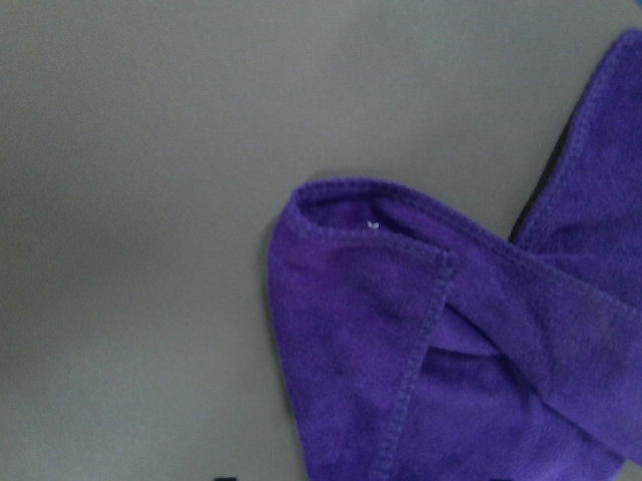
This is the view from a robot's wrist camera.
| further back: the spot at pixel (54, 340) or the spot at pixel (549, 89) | spot at pixel (549, 89) |
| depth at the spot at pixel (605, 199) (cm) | 22.1 |
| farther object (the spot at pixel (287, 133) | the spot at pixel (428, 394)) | spot at pixel (428, 394) |
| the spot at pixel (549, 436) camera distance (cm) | 21.3 |
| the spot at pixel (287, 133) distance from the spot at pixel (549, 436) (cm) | 18.0 |
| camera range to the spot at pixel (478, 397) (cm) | 19.9 |
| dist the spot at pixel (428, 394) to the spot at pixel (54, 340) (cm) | 14.6 |
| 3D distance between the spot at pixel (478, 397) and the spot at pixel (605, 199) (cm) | 11.2 |
